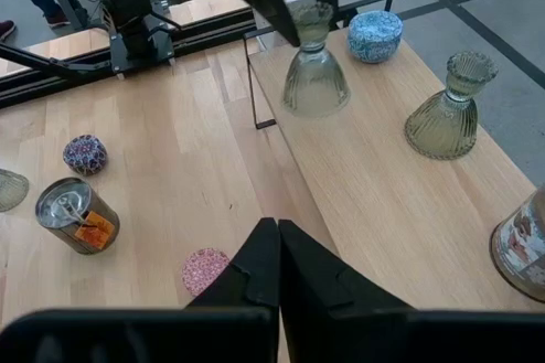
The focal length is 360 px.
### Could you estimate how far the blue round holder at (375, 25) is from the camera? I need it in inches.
I'd say 16.6 in.

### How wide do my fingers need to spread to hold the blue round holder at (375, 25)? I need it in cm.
Close to 5.9 cm.

